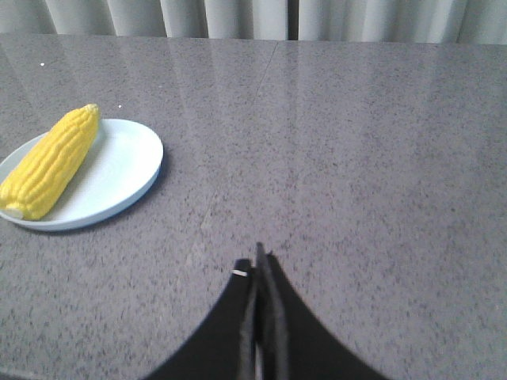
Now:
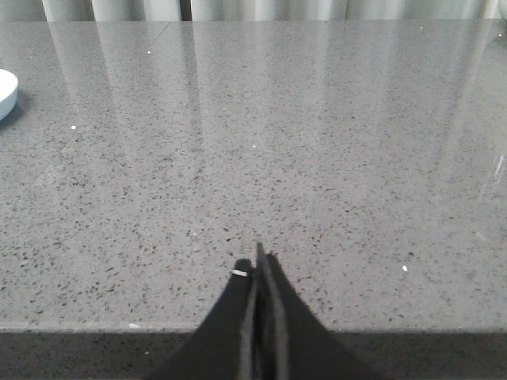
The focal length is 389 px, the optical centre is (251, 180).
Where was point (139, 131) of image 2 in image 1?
[258, 207]
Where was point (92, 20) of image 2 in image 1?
[206, 36]
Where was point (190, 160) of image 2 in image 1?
[302, 251]
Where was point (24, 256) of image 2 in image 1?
hidden
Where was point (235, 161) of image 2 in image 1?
[341, 259]
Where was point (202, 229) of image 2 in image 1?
hidden
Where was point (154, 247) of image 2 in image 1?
hidden
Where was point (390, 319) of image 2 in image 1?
out of view
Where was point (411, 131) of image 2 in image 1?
out of view
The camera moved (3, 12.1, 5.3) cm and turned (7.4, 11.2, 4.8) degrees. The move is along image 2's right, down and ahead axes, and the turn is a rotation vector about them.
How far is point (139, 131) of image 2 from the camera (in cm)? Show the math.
Match in image 1: (258, 207)
Lens distortion: small
Corrected for the turn = (258, 207) rotated by (-7.4, -11.2, -4.8) degrees = (185, 262)
Shift in y = 262 − 131 = 131 px
Pixels from centre = 262 − 180 = 82 px
Depth = (focal length × move down − pixels from centre × move ahead) / shift = (389 × 12.1 − 82 × 5.3) / 131 = (4706.9 − 434.6) / 131 = 4272.3 / 131 = 32.6 cm
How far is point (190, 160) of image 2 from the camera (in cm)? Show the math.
Match in image 1: (302, 251)
Lens distortion: small
Corrected for the turn = (302, 251) rotated by (-7.4, -11.2, -4.8) degrees = (234, 302)
Shift in y = 302 − 160 = 142 px
Pixels from centre = 302 − 180 = 122 px
Depth = (focal length × move down − pixels from centre × move ahead) / shift = (389 × 12.1 − 122 × 5.3) / 142 = (4706.9 − 646.6) / 142 = 4060.3 / 142 = 28.6 cm
